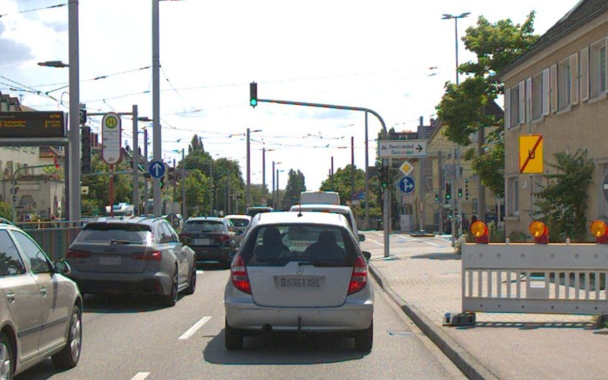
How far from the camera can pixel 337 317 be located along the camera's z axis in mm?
11696

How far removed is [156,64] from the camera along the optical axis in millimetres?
36815

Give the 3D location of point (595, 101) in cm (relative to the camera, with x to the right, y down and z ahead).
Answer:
(741, -215, 2680)

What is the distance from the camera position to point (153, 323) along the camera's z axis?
15.3 meters

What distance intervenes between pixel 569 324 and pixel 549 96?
59.9 ft

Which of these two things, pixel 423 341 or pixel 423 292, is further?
pixel 423 292

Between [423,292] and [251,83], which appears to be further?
[251,83]

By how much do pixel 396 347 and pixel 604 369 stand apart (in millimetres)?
3355

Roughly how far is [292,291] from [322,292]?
0.35m

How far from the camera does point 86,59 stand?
25.9 meters

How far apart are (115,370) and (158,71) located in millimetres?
26966

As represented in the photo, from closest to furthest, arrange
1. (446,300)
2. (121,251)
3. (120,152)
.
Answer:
(121,251) < (446,300) < (120,152)

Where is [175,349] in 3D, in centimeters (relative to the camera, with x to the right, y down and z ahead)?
(-151, 178, 1235)

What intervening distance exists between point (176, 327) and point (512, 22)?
99.5 feet

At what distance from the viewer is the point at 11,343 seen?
8278 millimetres

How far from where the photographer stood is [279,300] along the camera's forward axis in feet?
38.5

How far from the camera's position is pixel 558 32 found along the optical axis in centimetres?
3288

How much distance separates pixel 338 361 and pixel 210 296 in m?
9.56

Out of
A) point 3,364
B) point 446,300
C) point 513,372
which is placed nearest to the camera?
point 3,364

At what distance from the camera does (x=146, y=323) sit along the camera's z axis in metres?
15.3

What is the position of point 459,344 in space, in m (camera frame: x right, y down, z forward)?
(1.80, 1.71, 12.18)

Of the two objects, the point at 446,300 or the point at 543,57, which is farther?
the point at 543,57

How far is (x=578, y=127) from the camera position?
93.3 ft
